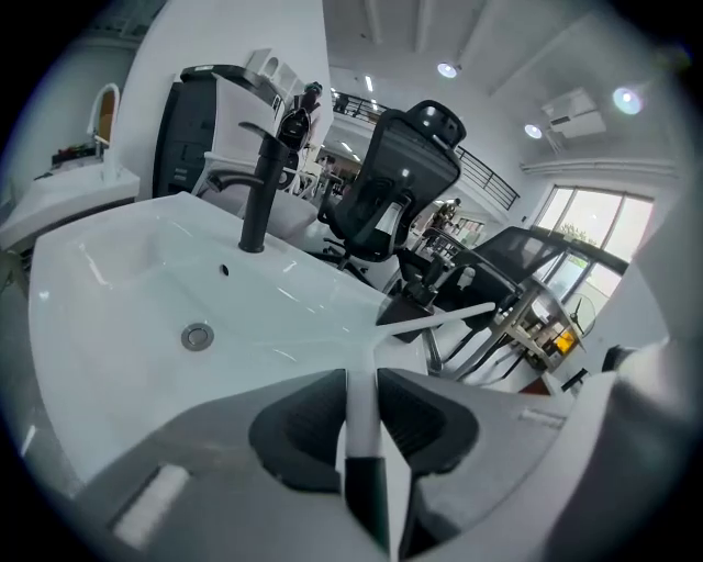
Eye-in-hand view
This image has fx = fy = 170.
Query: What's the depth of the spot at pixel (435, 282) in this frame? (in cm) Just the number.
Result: 21.7
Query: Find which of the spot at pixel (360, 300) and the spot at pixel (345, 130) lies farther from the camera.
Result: spot at pixel (345, 130)
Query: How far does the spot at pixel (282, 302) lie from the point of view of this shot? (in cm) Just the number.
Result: 21.1
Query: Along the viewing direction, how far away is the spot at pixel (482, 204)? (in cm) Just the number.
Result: 413.7
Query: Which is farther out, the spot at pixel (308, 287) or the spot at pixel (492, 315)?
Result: spot at pixel (492, 315)
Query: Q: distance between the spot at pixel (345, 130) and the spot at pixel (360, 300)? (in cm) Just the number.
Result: 602.1
